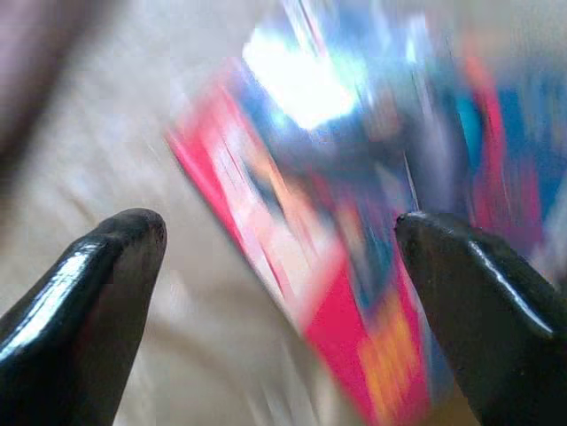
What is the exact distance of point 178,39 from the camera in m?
0.344

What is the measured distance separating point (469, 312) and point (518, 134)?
3.74 inches

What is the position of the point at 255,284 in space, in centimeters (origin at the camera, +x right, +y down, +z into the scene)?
(-1.3, 3.7, 17.6)

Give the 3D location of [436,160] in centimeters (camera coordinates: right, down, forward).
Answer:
(6.4, -2.0, 14.6)

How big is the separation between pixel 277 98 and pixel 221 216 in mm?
80

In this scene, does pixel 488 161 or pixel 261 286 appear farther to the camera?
pixel 261 286

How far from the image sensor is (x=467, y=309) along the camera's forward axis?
72 mm

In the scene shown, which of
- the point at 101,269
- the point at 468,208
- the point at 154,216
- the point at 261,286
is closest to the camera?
the point at 101,269

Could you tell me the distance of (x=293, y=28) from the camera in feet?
0.815

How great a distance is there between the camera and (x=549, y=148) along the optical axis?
0.126 m

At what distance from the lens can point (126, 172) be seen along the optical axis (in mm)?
289

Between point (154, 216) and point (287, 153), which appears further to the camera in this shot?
point (287, 153)

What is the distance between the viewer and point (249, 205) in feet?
0.639

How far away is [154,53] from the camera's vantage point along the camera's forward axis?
356 mm

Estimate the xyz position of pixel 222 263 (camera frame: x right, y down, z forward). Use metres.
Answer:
(-0.032, 0.029, 0.193)

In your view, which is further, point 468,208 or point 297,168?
point 297,168

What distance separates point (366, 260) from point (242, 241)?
0.070 metres

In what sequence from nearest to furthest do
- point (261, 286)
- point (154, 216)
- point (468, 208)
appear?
point (154, 216) < point (468, 208) < point (261, 286)

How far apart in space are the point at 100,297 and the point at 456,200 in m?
0.125

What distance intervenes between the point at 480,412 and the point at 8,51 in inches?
19.67

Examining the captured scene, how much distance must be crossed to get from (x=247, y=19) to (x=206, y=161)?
14.3cm

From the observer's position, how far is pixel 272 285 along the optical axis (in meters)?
0.166

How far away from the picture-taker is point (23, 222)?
33.9 centimetres
